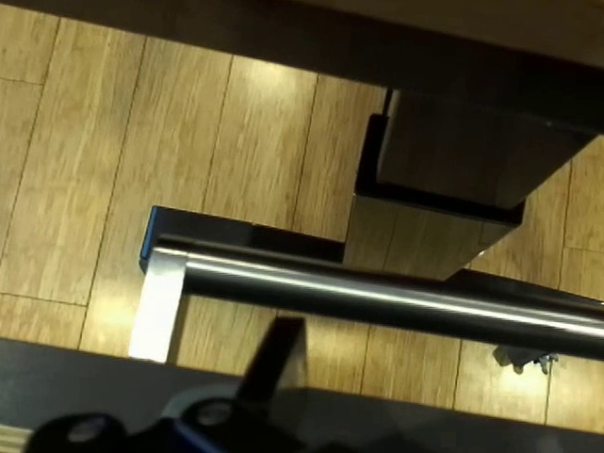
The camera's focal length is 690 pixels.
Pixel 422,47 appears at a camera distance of 19.8 centimeters.
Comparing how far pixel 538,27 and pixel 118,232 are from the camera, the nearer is pixel 538,27.
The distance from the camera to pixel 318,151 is 108.8 centimeters.
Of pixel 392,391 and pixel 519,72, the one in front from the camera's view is pixel 519,72.
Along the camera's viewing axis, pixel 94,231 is 108.1 centimeters out.
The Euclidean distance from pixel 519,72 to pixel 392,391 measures 82.6 centimeters.
